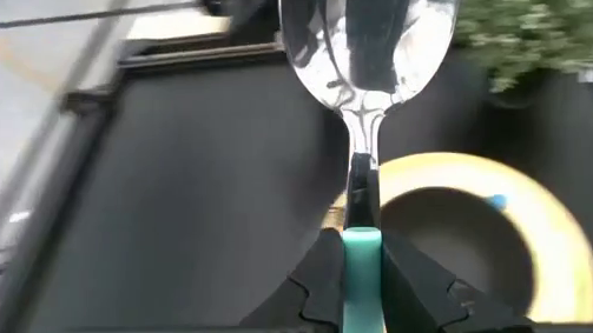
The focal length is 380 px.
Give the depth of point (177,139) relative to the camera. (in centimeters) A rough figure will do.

59 cm

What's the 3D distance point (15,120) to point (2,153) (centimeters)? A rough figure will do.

24 cm

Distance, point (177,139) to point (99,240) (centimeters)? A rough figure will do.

18 cm

